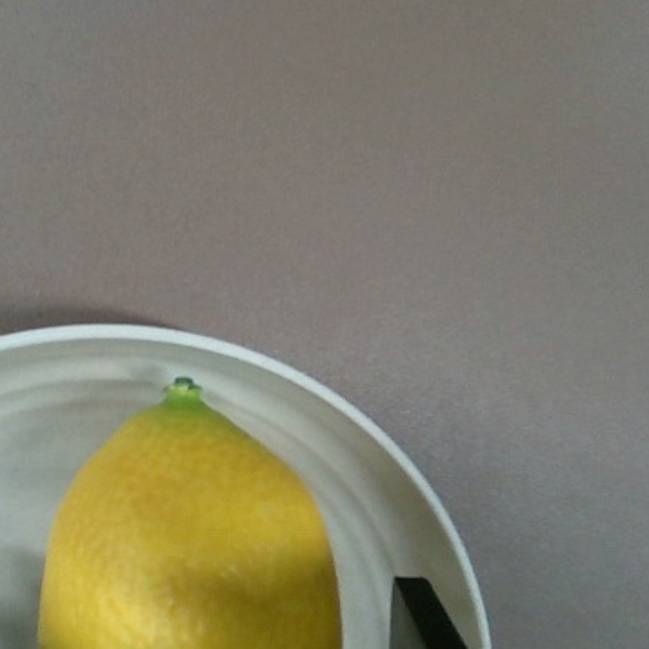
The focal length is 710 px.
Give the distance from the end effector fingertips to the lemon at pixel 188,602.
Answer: Around 44 mm to the lemon at pixel 188,602.
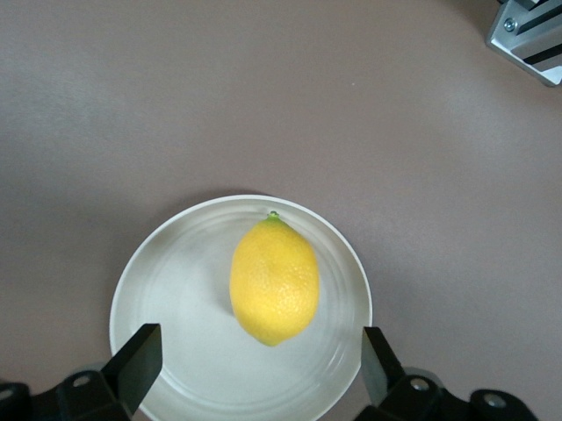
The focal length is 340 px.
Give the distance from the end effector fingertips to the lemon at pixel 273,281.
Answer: Around 56 mm to the lemon at pixel 273,281.
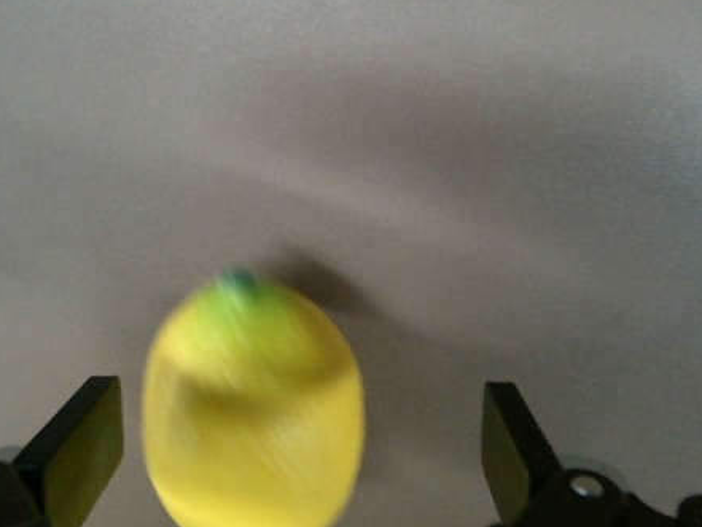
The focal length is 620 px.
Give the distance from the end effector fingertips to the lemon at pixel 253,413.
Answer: Around 26 mm to the lemon at pixel 253,413.
